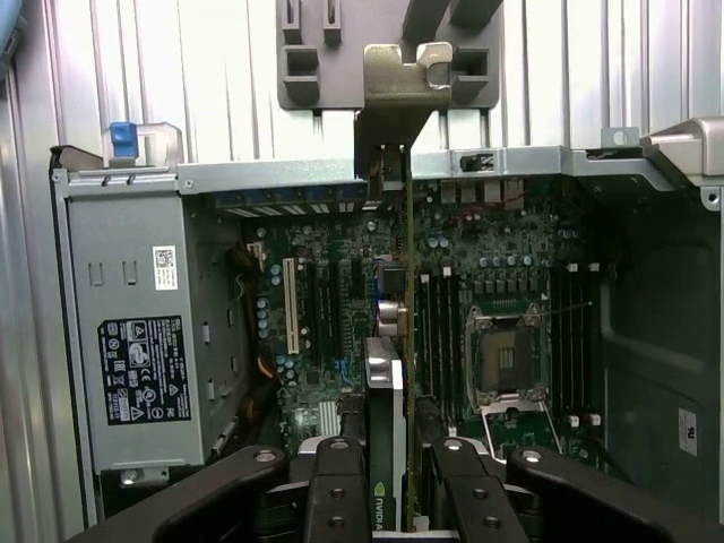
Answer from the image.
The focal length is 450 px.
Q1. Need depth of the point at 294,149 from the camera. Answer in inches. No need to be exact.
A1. 17 inches.

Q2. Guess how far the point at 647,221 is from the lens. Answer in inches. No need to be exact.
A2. 14 inches.

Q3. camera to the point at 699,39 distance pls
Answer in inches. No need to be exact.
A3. 17 inches.

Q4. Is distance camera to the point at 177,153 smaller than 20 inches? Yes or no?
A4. Yes.

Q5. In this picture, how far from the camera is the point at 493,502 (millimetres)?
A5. 81 millimetres.

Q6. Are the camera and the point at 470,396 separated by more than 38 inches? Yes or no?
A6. No.

